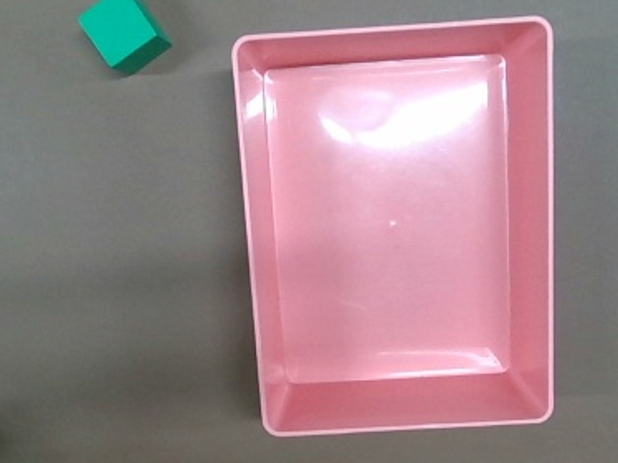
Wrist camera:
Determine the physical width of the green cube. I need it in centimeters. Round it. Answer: 5 cm
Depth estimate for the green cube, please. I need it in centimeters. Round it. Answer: 53 cm
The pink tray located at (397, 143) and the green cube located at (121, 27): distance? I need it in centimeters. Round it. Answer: 26 cm
